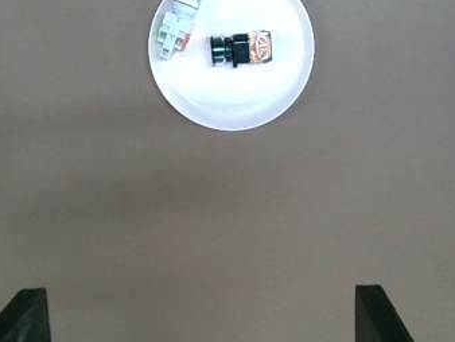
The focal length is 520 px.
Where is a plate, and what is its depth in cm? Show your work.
Pixel: (247, 0)
Endpoints: (148, 47), (314, 47)
Apparent size = 314 − 148 = 166 px
Actual size ≈ 18.5 cm
Depth = focal length × actual size ÷ apparent size = 520 × 18.5 ÷ 166 = 58.0 cm
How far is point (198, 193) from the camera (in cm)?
61.8
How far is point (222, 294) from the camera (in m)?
0.63
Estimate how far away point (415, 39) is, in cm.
59.2
